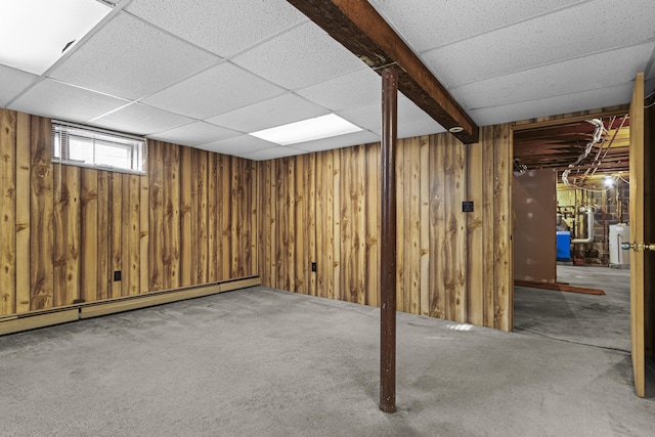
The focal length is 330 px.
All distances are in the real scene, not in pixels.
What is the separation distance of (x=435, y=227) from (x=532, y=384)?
1.97 meters

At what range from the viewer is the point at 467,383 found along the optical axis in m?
2.26

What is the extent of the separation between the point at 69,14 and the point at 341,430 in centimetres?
265

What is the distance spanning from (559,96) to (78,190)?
491 centimetres

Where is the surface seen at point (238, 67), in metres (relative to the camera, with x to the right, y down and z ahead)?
(-0.62, -1.06, 2.31)

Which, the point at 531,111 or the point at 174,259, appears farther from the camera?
the point at 174,259

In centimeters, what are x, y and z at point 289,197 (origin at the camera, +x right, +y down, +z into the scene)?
(-63, -35, 538)

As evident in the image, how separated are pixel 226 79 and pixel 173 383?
222 cm

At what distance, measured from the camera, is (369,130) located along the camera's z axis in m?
3.89

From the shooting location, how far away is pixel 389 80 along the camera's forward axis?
201cm

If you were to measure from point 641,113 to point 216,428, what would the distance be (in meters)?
3.16

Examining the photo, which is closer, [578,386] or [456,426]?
[456,426]

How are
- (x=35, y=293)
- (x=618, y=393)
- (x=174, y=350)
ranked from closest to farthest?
1. (x=618, y=393)
2. (x=174, y=350)
3. (x=35, y=293)

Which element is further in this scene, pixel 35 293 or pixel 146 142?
pixel 146 142

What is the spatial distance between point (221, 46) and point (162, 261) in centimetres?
334

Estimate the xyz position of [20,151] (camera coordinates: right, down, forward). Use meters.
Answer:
(-3.10, -0.67, 3.33)

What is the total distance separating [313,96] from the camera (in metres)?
2.84

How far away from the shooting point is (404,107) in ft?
10.1

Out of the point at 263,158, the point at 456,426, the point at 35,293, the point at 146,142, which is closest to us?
the point at 456,426

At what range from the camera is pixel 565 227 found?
379 inches

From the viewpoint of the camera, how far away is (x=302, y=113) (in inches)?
128

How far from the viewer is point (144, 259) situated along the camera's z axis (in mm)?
4293

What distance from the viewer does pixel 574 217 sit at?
962 cm
